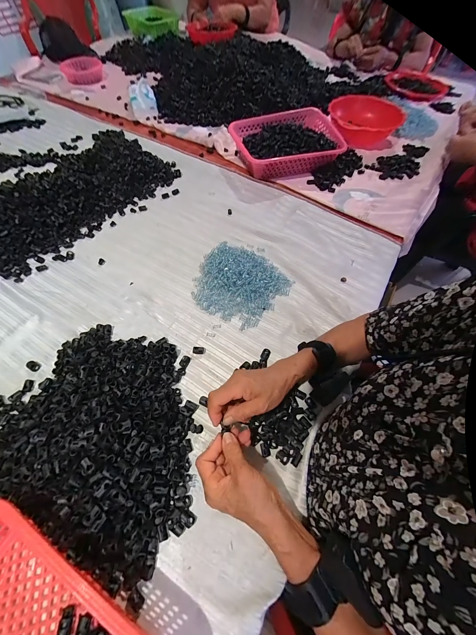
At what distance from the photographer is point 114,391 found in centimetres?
36.4

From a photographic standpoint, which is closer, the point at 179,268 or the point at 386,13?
the point at 179,268

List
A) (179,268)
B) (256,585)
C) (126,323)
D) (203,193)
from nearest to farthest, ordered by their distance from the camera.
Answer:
(256,585), (126,323), (179,268), (203,193)

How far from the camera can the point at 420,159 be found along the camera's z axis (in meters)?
0.800

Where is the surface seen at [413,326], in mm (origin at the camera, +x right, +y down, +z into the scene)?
(225, 12, 313)

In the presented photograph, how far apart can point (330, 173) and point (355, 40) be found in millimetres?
1150

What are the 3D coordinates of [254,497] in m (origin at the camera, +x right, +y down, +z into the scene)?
(0.018, 0.197, 0.267)

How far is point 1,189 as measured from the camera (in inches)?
21.28

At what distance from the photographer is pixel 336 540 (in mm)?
248

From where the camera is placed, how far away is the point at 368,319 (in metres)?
0.396

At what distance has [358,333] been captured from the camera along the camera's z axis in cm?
40.4

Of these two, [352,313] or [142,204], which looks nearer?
[352,313]

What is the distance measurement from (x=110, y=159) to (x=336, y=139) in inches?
27.92

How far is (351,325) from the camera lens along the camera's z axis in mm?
423

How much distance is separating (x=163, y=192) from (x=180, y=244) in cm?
20.6

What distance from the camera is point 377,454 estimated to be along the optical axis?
0.247 metres

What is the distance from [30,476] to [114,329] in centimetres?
23.7

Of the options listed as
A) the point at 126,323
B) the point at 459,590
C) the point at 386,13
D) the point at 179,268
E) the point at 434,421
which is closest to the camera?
the point at 459,590

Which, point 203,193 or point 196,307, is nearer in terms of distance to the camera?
point 196,307

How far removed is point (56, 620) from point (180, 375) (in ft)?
1.000

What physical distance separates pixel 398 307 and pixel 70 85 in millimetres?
1418

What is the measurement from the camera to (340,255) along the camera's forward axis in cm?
58.9

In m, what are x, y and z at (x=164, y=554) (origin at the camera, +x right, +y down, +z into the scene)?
(-0.095, 0.304, 0.314)
